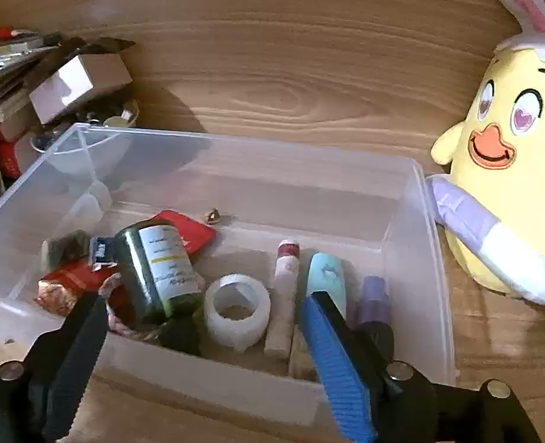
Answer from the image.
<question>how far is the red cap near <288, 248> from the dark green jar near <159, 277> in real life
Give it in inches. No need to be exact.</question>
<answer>4 in</answer>
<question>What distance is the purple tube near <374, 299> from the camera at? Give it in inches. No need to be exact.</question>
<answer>9 in</answer>
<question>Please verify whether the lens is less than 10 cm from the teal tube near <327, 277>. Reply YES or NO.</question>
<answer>NO</answer>
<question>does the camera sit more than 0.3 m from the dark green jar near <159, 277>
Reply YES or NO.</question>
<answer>NO</answer>
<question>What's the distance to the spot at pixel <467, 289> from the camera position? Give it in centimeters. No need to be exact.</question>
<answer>25 cm</answer>
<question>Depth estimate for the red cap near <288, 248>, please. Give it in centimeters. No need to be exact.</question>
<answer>25 cm</answer>
